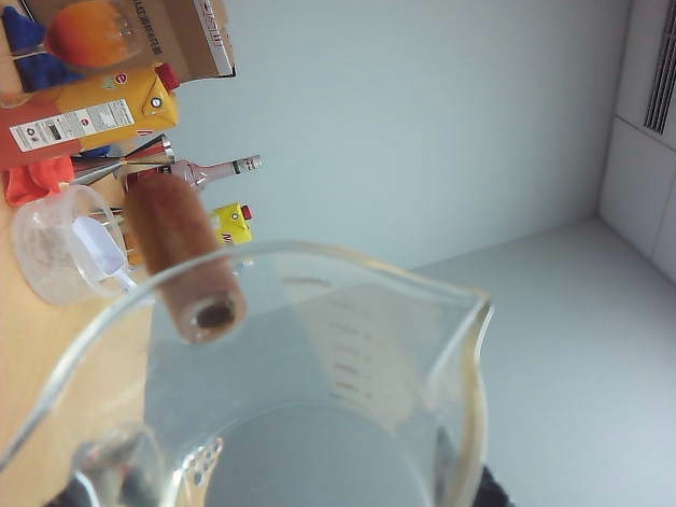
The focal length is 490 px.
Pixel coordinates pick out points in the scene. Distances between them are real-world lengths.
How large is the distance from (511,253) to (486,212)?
27.1cm

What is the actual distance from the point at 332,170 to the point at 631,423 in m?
1.448

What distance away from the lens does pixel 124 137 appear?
0.588 metres

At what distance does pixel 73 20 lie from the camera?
0.593 meters

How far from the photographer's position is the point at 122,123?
57.0 centimetres

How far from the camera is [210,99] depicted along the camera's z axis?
5.779ft

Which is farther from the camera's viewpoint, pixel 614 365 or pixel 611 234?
pixel 611 234

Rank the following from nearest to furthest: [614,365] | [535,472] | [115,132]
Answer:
1. [115,132]
2. [535,472]
3. [614,365]

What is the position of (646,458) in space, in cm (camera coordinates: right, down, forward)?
(102.1, 67.7, 161.8)

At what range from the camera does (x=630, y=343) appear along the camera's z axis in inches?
77.40

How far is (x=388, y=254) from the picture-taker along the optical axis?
2.382 m

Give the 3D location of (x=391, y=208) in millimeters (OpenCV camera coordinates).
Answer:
(243, -206, 2226)

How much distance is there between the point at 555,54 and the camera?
199.2cm

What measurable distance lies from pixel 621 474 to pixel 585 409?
246mm

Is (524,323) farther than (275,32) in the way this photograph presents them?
Yes

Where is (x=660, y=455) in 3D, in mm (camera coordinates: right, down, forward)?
(1067, 670, 1615)

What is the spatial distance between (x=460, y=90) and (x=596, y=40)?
611 millimetres

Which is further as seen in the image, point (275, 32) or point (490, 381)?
point (490, 381)

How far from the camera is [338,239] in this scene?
226.0 centimetres

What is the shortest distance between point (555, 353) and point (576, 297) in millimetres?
346

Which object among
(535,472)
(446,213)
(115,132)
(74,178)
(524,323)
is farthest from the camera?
(446,213)

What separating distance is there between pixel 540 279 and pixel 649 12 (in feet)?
3.900

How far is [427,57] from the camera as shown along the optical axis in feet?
6.120
